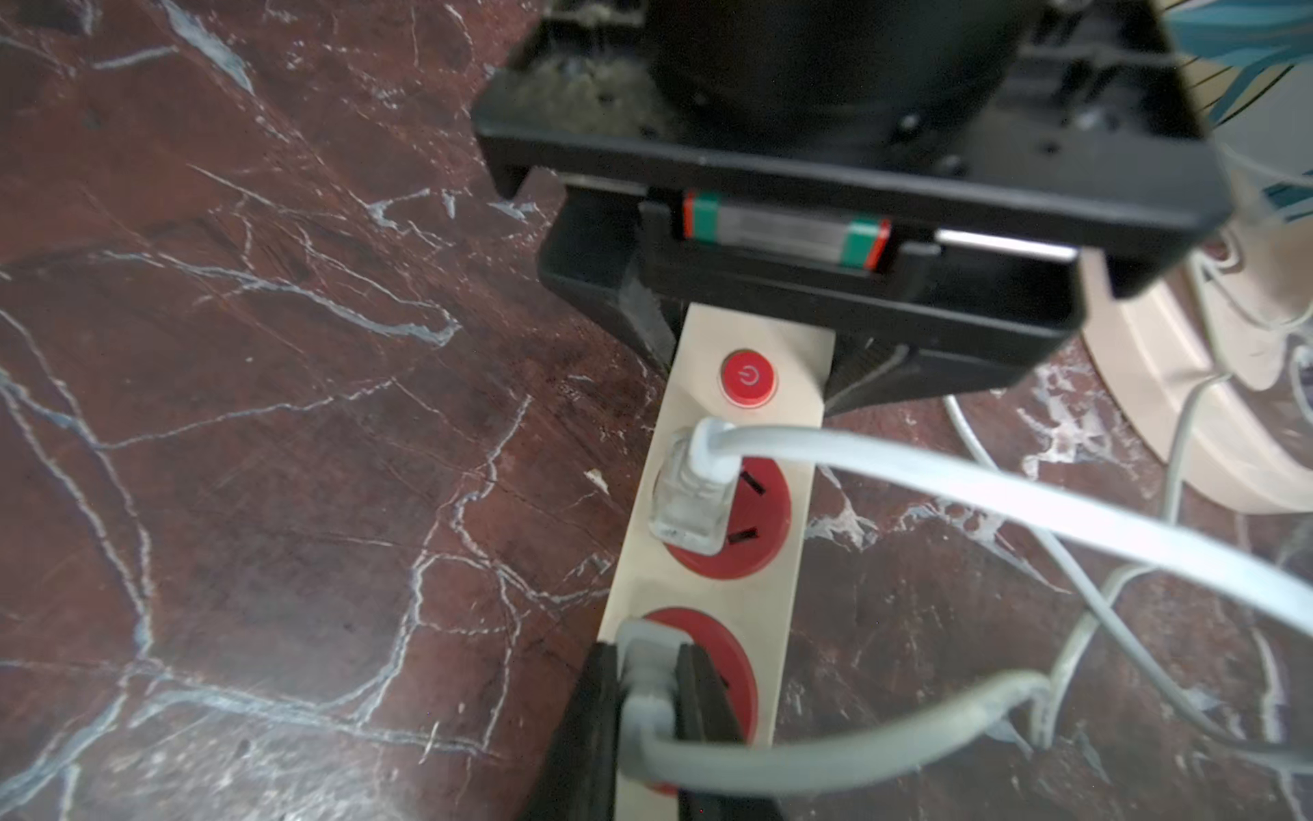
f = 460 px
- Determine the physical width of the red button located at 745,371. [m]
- about 0.016m
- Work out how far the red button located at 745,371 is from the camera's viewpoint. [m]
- about 0.136m
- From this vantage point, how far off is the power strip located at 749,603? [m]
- about 0.118m
